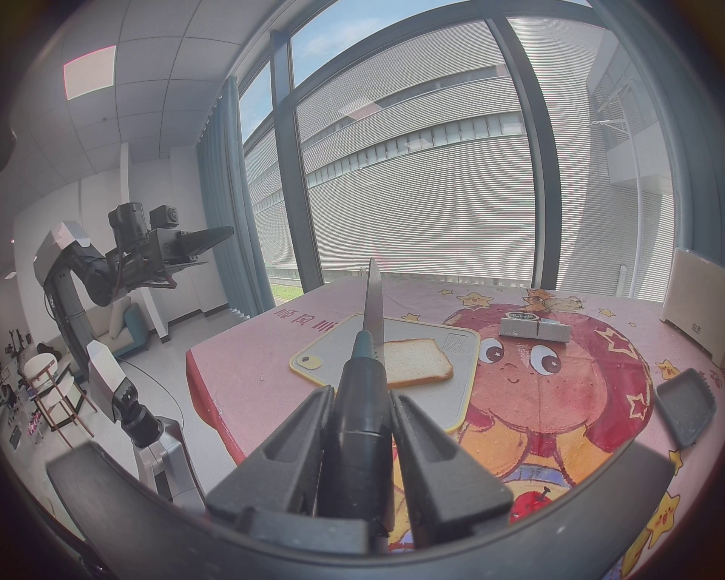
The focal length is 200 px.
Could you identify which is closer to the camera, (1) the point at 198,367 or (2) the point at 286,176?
(1) the point at 198,367

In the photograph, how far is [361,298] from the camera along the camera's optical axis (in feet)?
1.736

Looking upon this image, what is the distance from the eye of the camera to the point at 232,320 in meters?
2.416

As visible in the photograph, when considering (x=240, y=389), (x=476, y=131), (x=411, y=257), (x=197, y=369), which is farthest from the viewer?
(x=411, y=257)

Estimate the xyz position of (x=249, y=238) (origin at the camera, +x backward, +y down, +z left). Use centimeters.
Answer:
(-167.5, -48.7, 106.5)

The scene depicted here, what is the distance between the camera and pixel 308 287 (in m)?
1.503

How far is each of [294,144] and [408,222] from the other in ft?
3.495

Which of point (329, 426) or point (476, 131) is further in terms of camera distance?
point (476, 131)

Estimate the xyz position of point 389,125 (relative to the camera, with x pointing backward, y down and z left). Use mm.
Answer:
(-845, -868, -147)

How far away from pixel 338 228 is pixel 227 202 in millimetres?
1302

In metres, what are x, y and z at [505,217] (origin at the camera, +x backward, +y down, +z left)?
(-0.705, -0.315, -0.626)

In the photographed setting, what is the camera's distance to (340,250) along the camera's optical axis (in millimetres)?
1385

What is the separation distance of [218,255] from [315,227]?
183.9cm

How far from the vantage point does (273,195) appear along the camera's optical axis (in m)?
1.609

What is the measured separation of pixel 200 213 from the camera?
230.5cm

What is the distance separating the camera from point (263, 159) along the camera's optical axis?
1.536 metres

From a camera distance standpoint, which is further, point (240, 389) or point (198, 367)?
point (198, 367)

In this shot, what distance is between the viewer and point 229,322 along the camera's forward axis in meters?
2.340

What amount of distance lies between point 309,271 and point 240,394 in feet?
4.315

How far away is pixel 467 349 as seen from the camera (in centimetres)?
26.0

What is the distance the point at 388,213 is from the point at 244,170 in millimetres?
1510

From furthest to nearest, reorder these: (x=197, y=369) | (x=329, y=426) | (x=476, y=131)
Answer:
1. (x=476, y=131)
2. (x=197, y=369)
3. (x=329, y=426)

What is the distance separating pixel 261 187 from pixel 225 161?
18.61 inches
